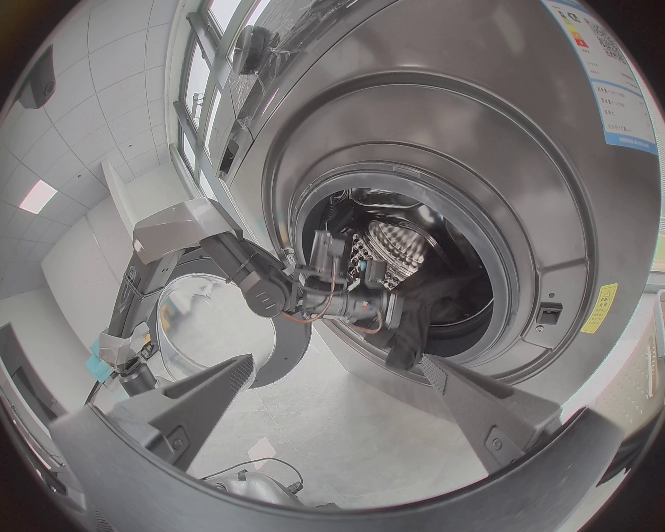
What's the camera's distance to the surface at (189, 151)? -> Estimated at 212.9 centimetres.
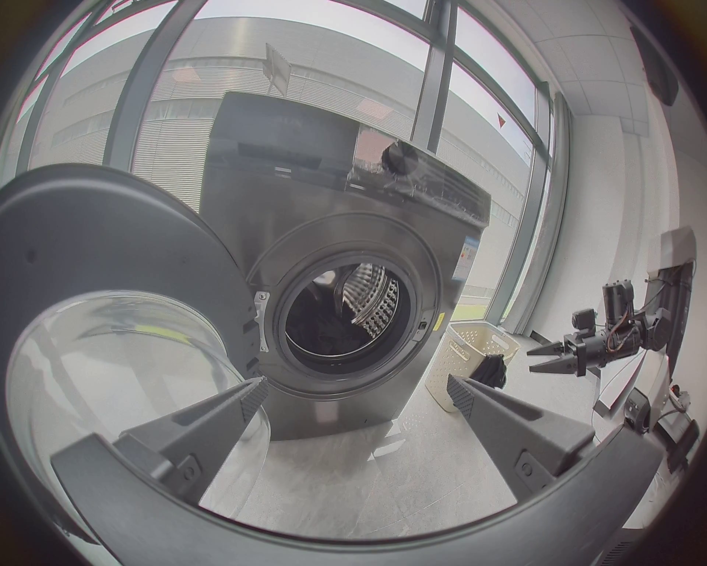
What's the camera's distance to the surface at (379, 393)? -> Estimated at 51.5 centimetres.
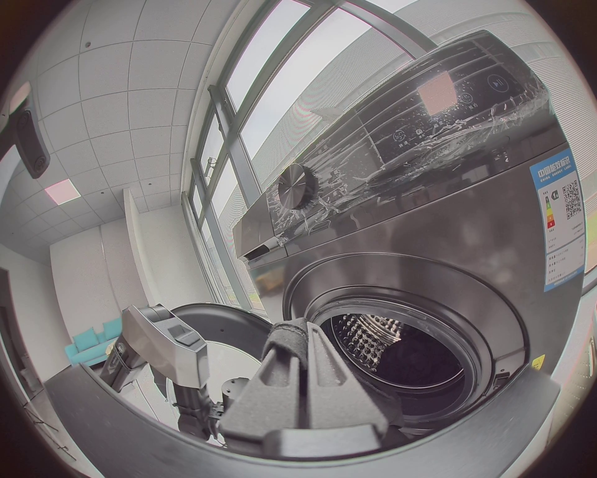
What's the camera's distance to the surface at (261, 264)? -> Estimated at 34.1 centimetres.
